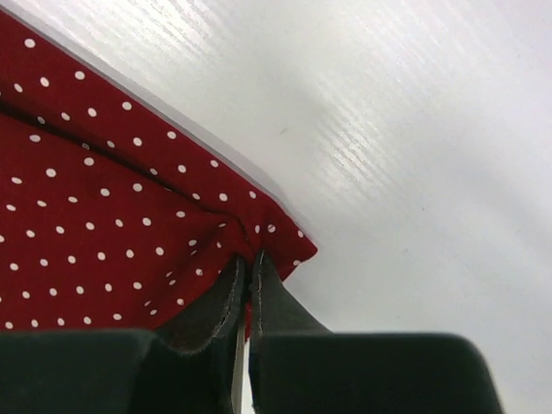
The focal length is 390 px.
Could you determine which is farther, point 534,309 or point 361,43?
point 534,309

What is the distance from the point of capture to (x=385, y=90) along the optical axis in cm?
14.0

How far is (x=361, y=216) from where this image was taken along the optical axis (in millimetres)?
156

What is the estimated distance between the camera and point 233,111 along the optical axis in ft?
0.46

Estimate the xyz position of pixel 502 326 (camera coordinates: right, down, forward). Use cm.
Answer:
(10.3, 5.4, 17.6)

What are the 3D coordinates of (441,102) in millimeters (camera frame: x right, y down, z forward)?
(61, -39, 142)

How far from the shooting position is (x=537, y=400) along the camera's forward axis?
191mm

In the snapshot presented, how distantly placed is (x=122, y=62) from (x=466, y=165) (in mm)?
134

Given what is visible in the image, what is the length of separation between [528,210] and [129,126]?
6.27 inches

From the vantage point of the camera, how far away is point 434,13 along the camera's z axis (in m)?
0.13

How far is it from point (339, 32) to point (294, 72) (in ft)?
0.07

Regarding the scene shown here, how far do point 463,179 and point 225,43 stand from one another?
0.341ft

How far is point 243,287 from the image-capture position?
0.11m

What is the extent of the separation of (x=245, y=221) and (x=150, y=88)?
0.06 m

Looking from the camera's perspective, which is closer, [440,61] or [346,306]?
[440,61]

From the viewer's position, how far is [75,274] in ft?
0.50

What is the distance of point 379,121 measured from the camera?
14.4 centimetres

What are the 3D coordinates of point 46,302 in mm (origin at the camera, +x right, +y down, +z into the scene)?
(-94, 39, 154)

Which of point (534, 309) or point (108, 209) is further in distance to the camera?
point (534, 309)

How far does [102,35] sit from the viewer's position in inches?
5.14

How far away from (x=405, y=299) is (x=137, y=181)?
12.3 cm
